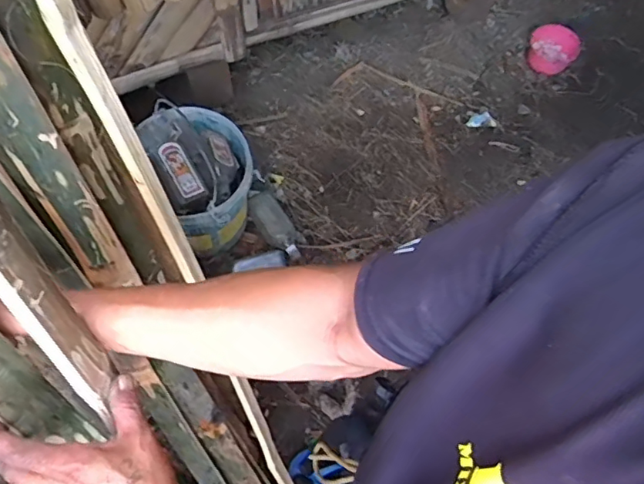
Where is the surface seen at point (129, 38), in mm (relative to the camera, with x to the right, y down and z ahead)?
(-473, -497, 1328)

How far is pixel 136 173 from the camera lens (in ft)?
1.917

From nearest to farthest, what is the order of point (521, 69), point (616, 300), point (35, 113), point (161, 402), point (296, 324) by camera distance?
point (616, 300) → point (296, 324) → point (35, 113) → point (161, 402) → point (521, 69)

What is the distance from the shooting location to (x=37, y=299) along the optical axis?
34.0cm

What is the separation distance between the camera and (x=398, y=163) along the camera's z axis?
1774mm

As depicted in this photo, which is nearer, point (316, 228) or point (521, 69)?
point (316, 228)

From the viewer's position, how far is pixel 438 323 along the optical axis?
304 millimetres

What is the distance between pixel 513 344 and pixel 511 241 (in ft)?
0.161

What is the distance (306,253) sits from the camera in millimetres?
1592

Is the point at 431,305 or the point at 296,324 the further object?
the point at 296,324

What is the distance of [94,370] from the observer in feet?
1.360

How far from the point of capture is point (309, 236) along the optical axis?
1629 mm

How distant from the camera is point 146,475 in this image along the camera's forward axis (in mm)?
403

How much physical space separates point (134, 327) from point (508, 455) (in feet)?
0.953

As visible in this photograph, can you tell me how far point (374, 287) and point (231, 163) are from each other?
1054mm

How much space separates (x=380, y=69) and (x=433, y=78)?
0.637 ft

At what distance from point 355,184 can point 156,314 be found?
1.357m

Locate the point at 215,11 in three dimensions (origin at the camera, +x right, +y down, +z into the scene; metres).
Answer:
(-0.268, -0.578, 1.362)

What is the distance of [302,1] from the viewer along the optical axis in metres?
1.479

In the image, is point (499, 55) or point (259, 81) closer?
point (259, 81)

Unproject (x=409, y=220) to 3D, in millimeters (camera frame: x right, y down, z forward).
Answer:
(280, -68, 1733)

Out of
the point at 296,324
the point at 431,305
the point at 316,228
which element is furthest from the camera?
the point at 316,228

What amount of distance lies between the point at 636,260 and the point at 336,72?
1805 millimetres
